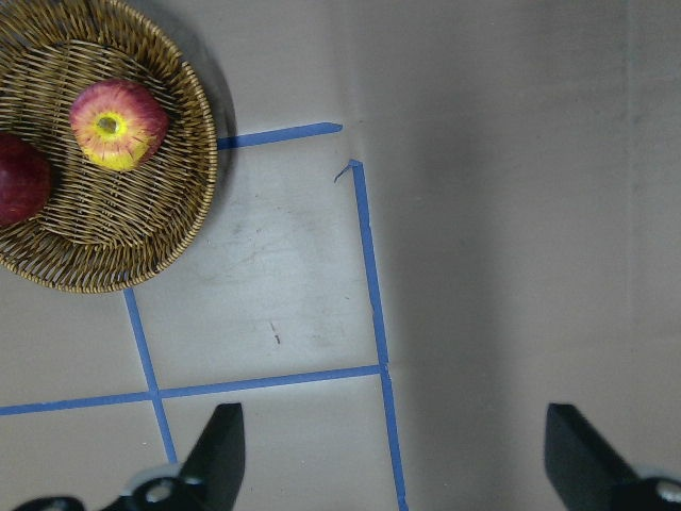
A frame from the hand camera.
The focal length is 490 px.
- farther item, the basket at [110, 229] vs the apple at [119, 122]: the basket
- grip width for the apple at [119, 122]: 6.8 cm
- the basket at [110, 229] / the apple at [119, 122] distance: 11.9 cm
